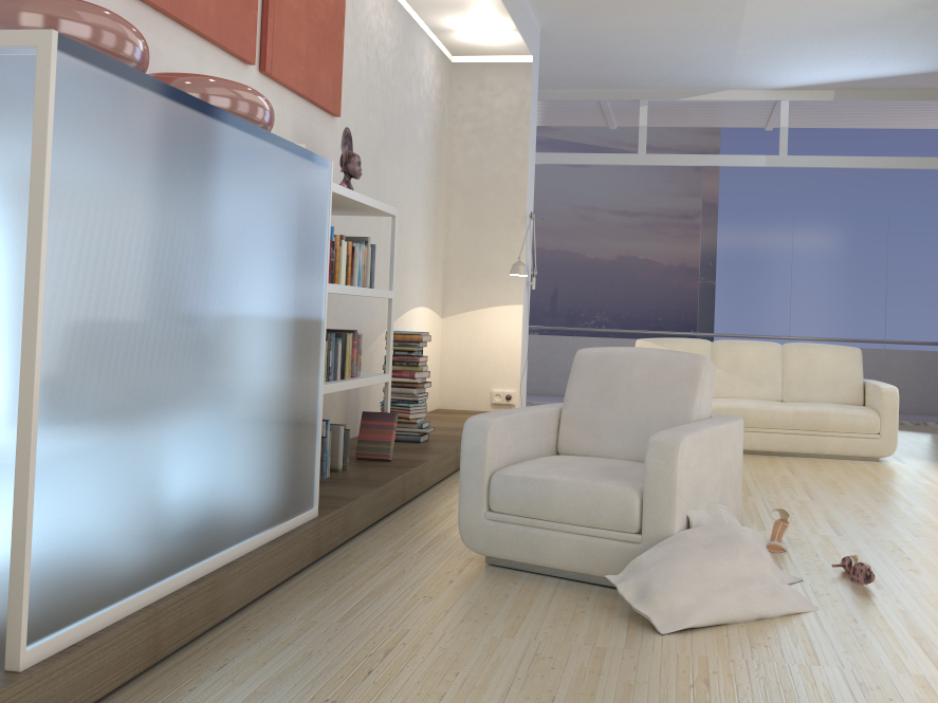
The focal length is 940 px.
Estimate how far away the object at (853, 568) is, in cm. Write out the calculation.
Opposite edges: (842, 558), (872, 582)
Physical size ≈ 15.2 cm
Apparent size = √((872 - 842)² + (582 - 558)²) = 38 px
Depth = focal length × physical size / apparent size = 940 × 15.2 / 38 = 376.0 cm
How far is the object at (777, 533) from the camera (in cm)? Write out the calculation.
Opposite edges: (780, 508), (775, 552)
Physical size ≈ 19.9 cm
Apparent size = √((780 - 775)² + (552 - 508)²) = 44 px
Depth = focal length × physical size / apparent size = 940 × 19.9 / 44 = 425.1 cm
